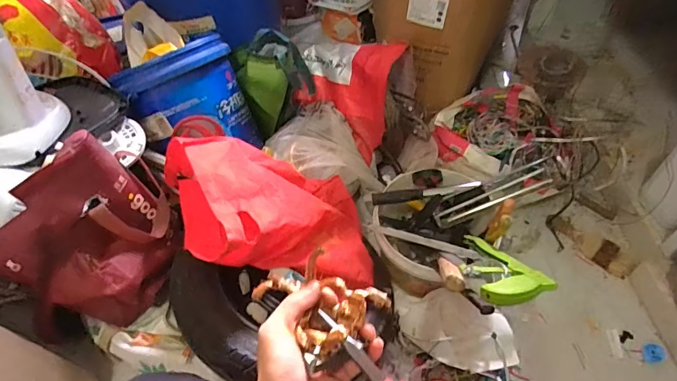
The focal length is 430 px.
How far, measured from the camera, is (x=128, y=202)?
66.9 cm

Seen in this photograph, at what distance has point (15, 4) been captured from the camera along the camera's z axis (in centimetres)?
103.6

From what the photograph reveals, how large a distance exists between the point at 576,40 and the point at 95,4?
54.68 inches

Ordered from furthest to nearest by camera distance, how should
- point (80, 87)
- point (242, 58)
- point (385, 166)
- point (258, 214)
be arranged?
point (385, 166) → point (242, 58) → point (80, 87) → point (258, 214)

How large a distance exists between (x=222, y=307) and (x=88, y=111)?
447mm

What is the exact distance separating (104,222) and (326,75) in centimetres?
57.2

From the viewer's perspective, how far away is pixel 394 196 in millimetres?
814

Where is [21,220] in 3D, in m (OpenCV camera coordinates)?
(-0.432, 0.041, 0.589)

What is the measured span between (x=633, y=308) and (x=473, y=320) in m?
0.344

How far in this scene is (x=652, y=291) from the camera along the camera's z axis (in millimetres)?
814

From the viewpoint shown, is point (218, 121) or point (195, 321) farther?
point (218, 121)

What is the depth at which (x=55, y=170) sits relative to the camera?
583 mm

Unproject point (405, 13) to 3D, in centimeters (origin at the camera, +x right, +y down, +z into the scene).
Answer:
(13.8, -36.5, 89.1)

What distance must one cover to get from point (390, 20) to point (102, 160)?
0.620 meters

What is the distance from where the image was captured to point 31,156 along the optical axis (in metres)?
0.663

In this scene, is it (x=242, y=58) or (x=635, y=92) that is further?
(x=635, y=92)

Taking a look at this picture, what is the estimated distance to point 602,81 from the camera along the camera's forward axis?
109.5cm

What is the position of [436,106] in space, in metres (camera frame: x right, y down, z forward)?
(0.224, -0.192, 0.993)

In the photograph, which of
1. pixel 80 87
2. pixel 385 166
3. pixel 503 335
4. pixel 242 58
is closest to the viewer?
pixel 503 335

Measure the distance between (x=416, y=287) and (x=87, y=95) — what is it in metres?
0.728

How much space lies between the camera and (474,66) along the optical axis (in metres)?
0.982

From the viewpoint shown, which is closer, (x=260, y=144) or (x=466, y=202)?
(x=466, y=202)

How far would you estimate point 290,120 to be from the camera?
1003 mm
